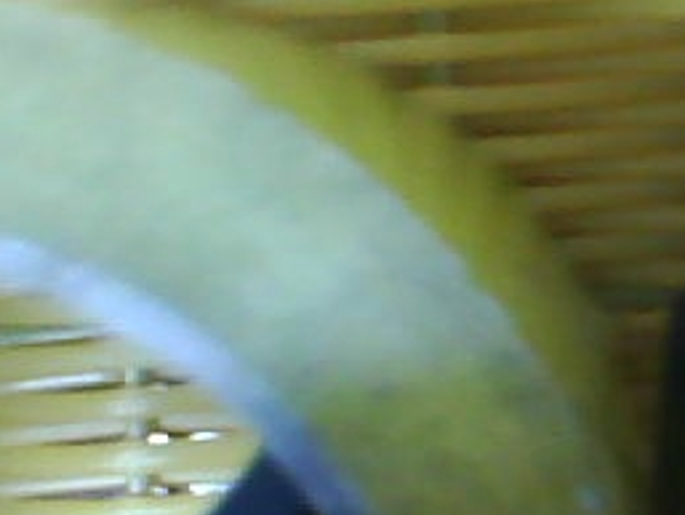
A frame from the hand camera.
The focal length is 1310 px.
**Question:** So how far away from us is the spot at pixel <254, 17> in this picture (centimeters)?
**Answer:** 13.6 cm.

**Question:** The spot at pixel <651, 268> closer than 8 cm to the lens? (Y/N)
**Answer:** N.

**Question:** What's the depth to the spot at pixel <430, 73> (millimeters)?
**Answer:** 132 mm.

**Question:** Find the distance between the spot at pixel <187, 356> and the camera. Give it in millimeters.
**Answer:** 86 mm.

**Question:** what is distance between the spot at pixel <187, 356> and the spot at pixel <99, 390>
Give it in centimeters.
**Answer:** 6.5 cm.

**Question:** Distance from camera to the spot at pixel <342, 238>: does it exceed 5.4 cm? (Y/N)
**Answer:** Y.

